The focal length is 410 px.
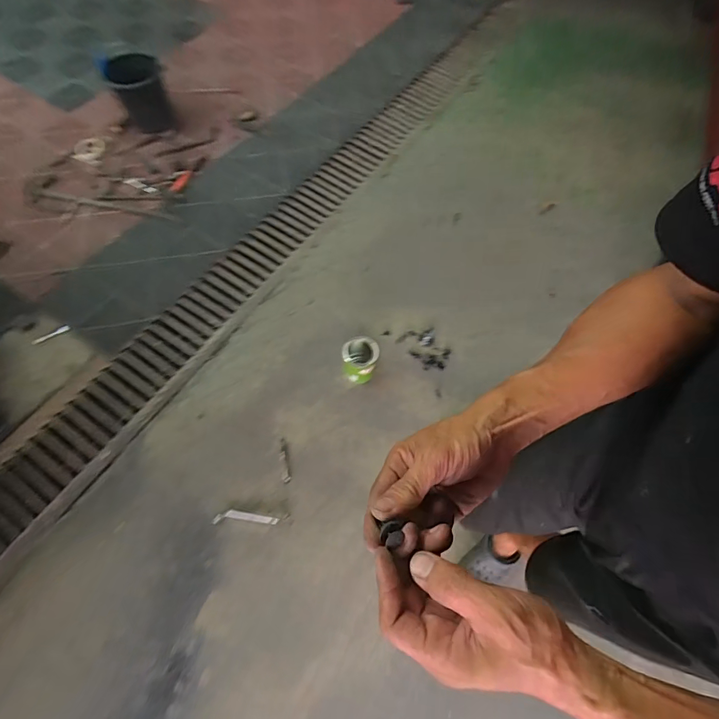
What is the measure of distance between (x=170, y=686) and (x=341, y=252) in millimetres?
1482

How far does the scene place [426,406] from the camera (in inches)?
52.97

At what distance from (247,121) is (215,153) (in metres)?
0.341

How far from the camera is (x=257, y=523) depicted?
117.4 cm

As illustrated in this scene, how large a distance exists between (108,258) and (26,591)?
52.21 inches

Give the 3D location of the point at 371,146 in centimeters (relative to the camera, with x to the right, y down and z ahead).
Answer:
(6.1, -107.3, 204.8)

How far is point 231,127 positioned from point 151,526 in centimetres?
200.5

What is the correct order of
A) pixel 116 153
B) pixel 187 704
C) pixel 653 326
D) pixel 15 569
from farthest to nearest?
pixel 116 153, pixel 15 569, pixel 187 704, pixel 653 326

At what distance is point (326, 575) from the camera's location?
114.1 cm

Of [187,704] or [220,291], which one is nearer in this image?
[187,704]

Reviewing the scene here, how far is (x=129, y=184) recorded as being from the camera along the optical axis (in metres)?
1.949

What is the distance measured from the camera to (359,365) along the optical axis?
1297mm

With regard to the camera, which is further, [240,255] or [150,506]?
[240,255]

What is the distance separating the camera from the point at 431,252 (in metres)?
1.665

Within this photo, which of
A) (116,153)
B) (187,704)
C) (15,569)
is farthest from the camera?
(116,153)

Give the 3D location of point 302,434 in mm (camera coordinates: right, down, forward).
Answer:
(-182, 240, 1303)

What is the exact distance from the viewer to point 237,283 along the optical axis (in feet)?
5.413

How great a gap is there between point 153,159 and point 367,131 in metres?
1.084

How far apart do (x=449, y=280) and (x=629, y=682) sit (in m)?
1.461

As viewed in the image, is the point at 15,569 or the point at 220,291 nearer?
the point at 15,569

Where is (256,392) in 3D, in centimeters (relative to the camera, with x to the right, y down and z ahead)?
(-34.8, 11.0, 137.3)

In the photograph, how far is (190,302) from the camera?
160.5cm

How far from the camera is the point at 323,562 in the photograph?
3.782 ft
